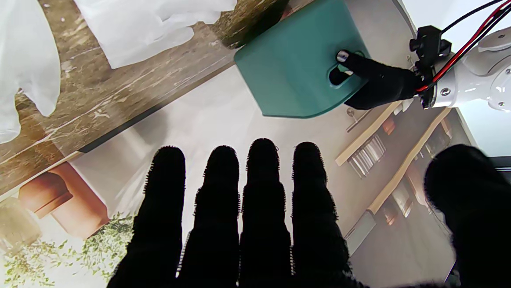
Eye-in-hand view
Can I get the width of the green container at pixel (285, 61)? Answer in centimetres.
I'd say 14.4 centimetres.
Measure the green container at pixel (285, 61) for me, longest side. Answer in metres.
Probably 0.203 metres.
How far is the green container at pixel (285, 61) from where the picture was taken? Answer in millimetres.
Approximately 351 millimetres.
